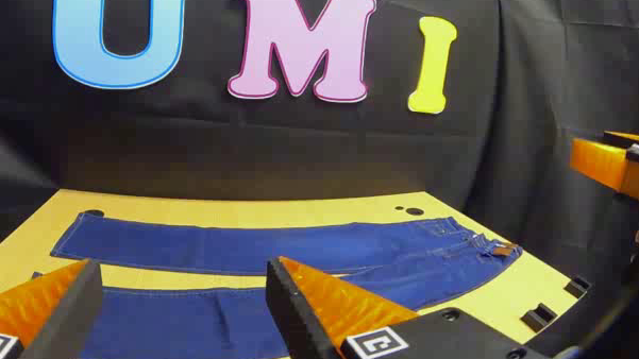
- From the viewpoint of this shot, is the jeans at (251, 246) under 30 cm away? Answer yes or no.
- No.
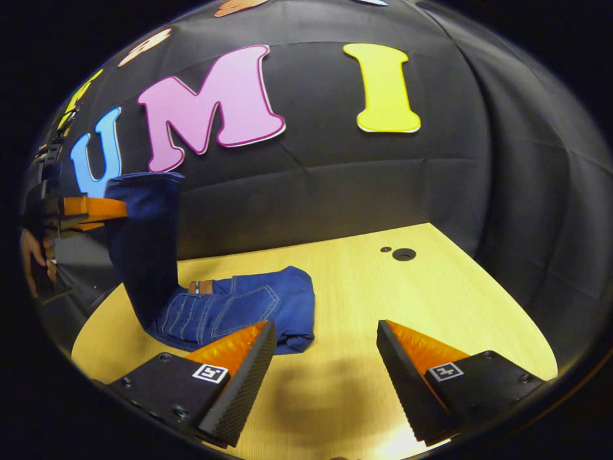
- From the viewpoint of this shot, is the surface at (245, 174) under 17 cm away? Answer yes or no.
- No.
